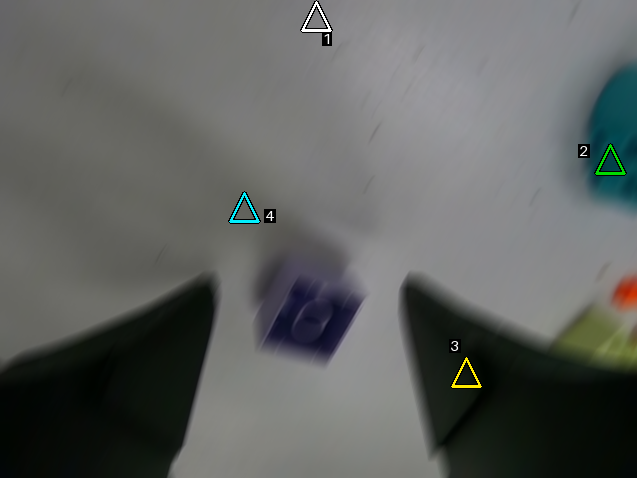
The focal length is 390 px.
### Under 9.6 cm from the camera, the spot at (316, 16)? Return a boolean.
False

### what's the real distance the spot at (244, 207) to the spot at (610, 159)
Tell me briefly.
About 15 cm.

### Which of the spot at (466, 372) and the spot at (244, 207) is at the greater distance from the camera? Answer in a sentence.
The spot at (244, 207) is further.

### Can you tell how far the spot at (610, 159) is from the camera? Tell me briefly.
Around 16 cm.

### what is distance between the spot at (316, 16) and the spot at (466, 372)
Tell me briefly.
Roughly 12 cm in a straight line.

